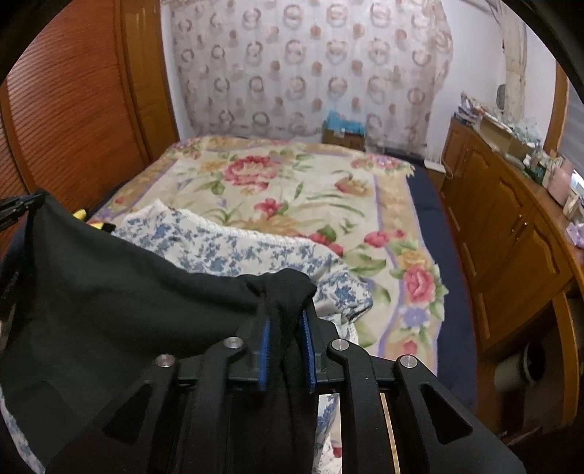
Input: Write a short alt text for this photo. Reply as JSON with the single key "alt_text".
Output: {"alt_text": "A black gripper by a dark piece of fabric over a bed with floral bedding, beside wooden furniture."}
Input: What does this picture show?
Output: A black gripper reaches toward dark fabric above a bed with flowery covers, in a room with patterned wallpaper and wooden furniture.
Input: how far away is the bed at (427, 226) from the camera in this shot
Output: Roughly 0.700m.
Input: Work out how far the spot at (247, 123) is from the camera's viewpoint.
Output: Around 1.759m.
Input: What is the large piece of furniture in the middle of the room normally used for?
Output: Sleeping or resting
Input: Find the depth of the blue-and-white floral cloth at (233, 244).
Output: Roughly 0.640m from the viewpoint.
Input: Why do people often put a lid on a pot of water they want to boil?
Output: To trap heat so it boils faster
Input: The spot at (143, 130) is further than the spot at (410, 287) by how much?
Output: 0.474m more distance.
